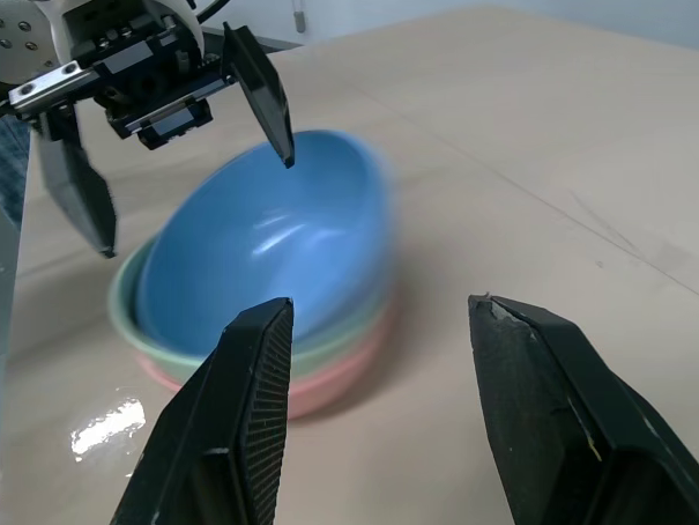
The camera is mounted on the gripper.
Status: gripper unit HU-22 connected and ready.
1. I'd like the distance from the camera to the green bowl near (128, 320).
Around 7.8 inches
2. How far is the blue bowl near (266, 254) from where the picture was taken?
Around 10.7 inches
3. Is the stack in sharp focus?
No, the stack looks blurry.
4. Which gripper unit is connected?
The connected gripper unit is HU-22.
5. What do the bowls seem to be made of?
Probably plastic
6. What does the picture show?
A blue bowl sits tilted on top of a green bowl and a pink bowl on a beige tabletop, with black gripper fingers in front and another robot gripper above.
